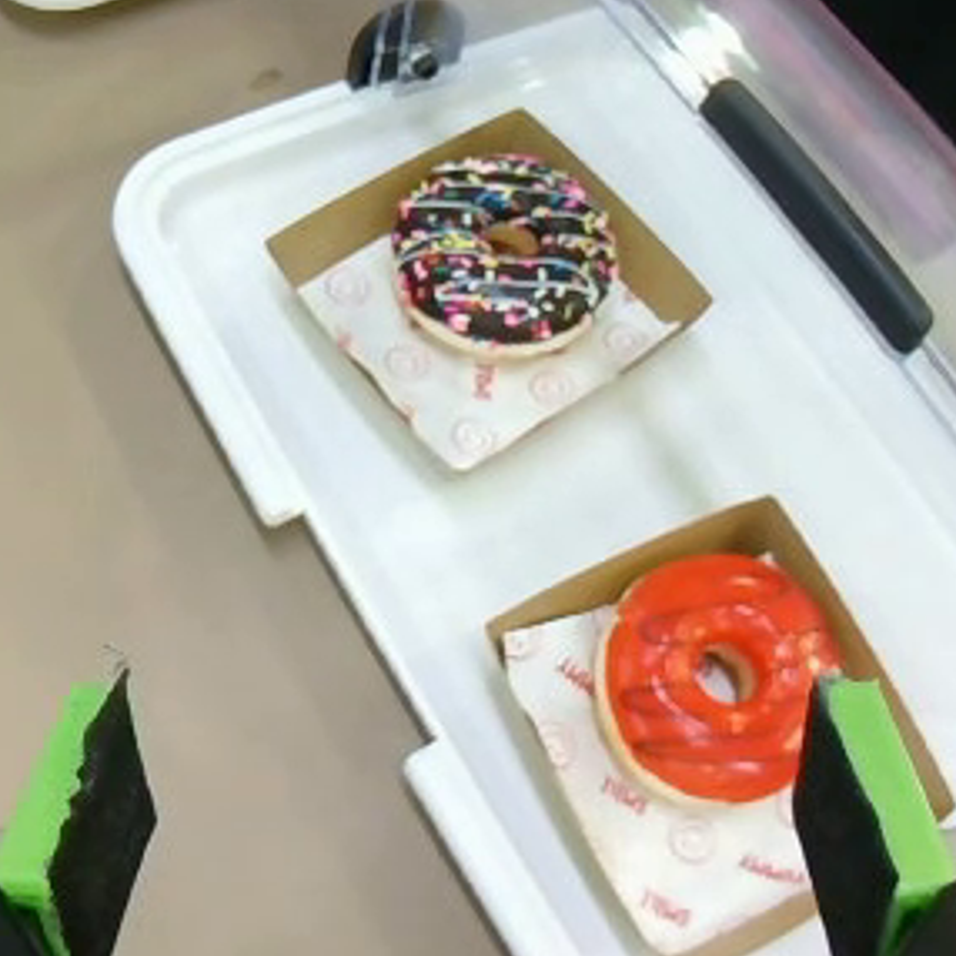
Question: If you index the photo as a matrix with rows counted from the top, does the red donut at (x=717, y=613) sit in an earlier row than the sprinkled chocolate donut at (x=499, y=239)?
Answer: no

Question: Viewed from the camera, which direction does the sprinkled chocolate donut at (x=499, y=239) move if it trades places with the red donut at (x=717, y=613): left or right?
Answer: right

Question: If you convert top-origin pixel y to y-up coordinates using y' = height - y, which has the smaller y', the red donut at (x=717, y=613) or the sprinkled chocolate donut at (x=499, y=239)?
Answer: the red donut

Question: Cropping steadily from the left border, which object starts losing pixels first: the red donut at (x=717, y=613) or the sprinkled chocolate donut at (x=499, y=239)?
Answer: the sprinkled chocolate donut

